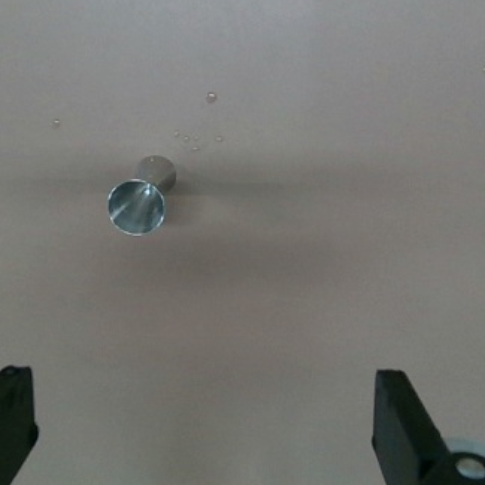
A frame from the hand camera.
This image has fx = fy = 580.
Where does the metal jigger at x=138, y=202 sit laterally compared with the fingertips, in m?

0.077 m to the left

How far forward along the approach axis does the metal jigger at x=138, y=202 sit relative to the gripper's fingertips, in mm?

About 316 mm

